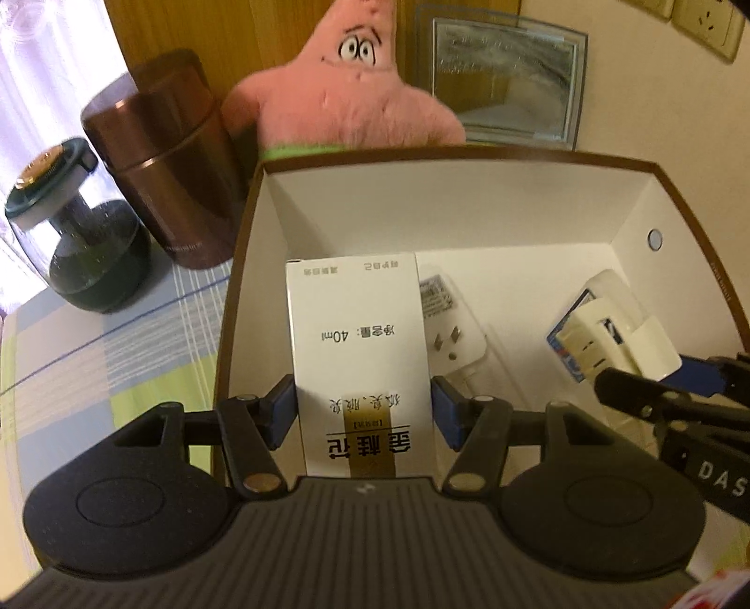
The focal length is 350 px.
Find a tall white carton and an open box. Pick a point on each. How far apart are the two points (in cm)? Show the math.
Tall white carton: pixel (359, 356), depth ≈ 14.0 cm
Open box: pixel (469, 155), depth ≈ 22.3 cm
Difference across the image ≈ 14.4 cm
Depth difference = 22.3 − 14.0 = 8.3 cm
Straight-line distance = √(difference across the image² + depth difference²) = √(14.4² + 8.3²) = 16.6 cm
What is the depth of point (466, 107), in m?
0.365
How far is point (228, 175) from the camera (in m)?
0.279
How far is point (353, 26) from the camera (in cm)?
24.9
